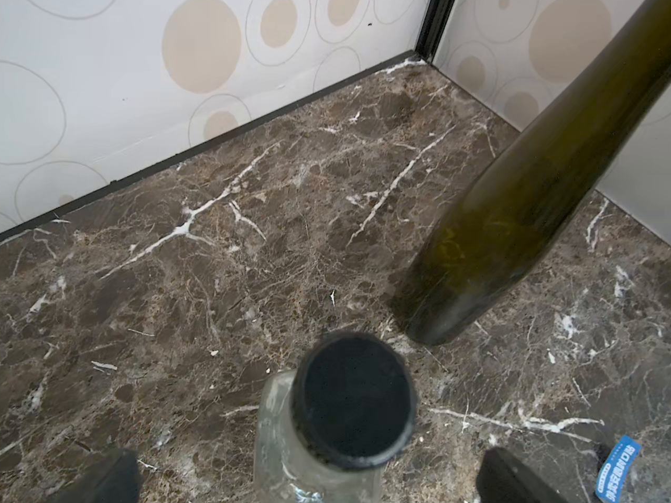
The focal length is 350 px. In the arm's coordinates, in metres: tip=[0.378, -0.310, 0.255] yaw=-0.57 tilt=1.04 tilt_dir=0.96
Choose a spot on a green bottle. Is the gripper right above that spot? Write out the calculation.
Green bottle: pixel (517, 200)
Spot straight below the gripper: (307, 466)
Error right in the picture ≈ 0.127 m
Error up in the picture ≈ 0.136 m
Picture right, in the arm's axes = (cos(yaw), sin(yaw)) = (cos(-0.57), sin(-0.57)) = (0.842, -0.540)
Picture up, in the arm's axes = (-sin(yaw), cos(yaw)) = (0.540, 0.842)
Move = error right * picture right + error up * picture up = 0.127 * (0.842, -0.540) + 0.136 * (0.540, 0.842) = (0.180, 0.046) m
Goal = tip + move = (0.378, -0.310) + (0.180, 0.046) = (0.558, -0.264) m
Distance to move = sqrt(0.180^2 + 0.046^2) = 0.186 m
Lined up (within 0.02 m)? 0.186 >= 0.02, so no
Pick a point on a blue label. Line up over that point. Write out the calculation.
Blue label: pixel (618, 471)
Spot straight below the gripper: (307, 466)
Error right in the picture ≈ 0.300 m
Error up in the picture ≈ 0.016 m
Picture right, in the arm's axes = (cos(yaw), sin(yaw)) = (cos(-0.57), sin(-0.57)) = (0.842, -0.540)
Picture up, in the arm's axes = (-sin(yaw), cos(yaw)) = (0.540, 0.842)
Move = error right * picture right + error up * picture up = 0.300 * (0.842, -0.540) + 0.016 * (0.540, 0.842) = (0.261, -0.149) m
Goal = tip + move = (0.378, -0.310) + (0.261, -0.149) = (0.639, -0.459) m
Distance to move = sqrt(0.261^2 + (-0.149)^2) = 0.301 m
Lined up already (within 0.02 m)? 0.301 >= 0.02, so no
